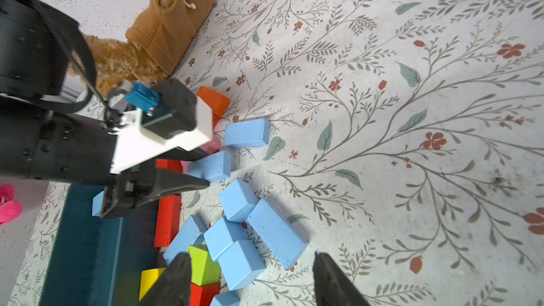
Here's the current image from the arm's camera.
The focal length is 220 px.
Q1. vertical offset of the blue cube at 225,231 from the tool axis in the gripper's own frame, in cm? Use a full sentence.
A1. The up/down offset of the blue cube at 225,231 from the tool axis, in the gripper's frame, is 9.5cm down.

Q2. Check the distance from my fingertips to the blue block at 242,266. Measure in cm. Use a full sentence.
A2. Measured from the fingertips, the blue block at 242,266 is 12.9cm away.

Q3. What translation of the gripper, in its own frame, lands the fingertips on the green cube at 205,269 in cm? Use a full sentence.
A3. For the jaws to reach the green cube at 205,269, they need to travel 5.1cm to the left, 12.7cm down and 8.8cm forward.

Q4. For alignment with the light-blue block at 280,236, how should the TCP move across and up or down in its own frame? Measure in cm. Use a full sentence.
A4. To line the gripper up with the light-blue block at 280,236 in its own frame, it should move 2.5cm to the right and 8.6cm down.

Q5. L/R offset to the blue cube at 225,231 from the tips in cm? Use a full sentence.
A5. With respect to the gripper tips, the lateral displacement of the blue cube at 225,231 is 3.0cm to the left.

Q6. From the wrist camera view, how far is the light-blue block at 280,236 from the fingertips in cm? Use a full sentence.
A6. The gap from the gripper tips to the light-blue block at 280,236 is around 12.8cm.

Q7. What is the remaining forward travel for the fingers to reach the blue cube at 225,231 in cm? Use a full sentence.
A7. The axial distance from the jaws to the blue cube at 225,231 is 10.4cm.

